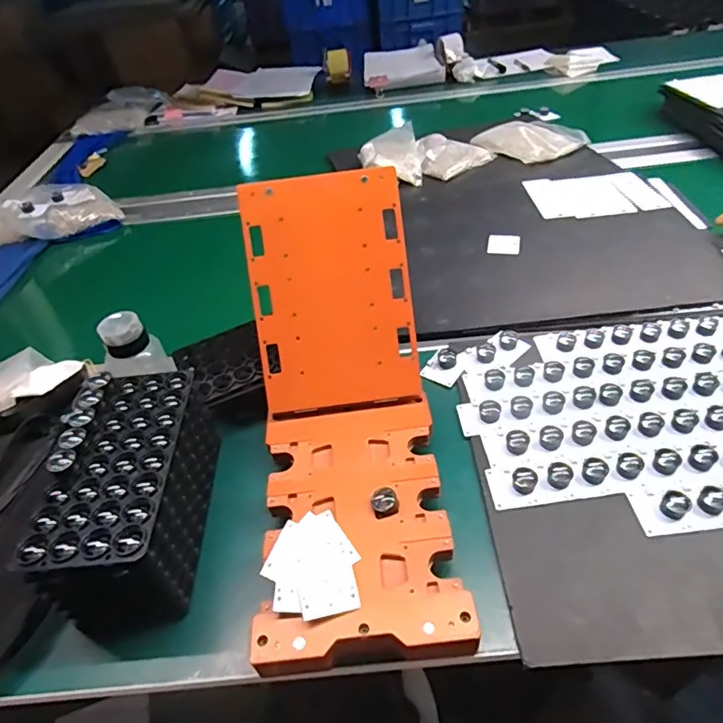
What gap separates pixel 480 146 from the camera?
1029 millimetres

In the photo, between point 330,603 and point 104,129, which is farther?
point 104,129

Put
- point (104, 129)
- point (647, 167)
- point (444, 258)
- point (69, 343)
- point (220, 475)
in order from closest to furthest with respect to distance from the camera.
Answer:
point (220, 475) → point (444, 258) → point (647, 167) → point (69, 343) → point (104, 129)

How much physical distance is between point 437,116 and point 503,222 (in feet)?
2.63

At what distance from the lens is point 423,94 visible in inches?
55.79

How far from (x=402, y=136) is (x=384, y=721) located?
0.95 metres

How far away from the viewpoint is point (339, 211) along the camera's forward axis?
0.51 m

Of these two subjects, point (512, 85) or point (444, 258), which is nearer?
point (444, 258)

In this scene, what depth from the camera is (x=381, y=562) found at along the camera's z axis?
1.371ft

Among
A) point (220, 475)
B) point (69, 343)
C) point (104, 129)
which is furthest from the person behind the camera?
point (104, 129)

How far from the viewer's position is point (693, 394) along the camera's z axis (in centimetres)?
54.1

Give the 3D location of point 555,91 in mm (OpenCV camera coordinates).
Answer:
(520, -723, 1371)

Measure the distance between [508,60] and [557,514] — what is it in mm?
1453

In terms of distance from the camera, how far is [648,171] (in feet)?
2.99

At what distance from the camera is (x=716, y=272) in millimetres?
676

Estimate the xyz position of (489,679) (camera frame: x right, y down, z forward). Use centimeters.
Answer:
(20.2, 50.3, 80.8)

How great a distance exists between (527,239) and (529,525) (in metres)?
0.47

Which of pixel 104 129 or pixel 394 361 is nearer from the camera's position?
pixel 394 361

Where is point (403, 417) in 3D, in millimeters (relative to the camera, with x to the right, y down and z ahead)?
(43, 57, 524)

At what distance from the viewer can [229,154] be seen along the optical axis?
142.3 centimetres

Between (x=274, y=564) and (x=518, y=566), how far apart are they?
8.10 inches

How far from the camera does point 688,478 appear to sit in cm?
47.1

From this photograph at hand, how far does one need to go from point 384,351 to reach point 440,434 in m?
0.11
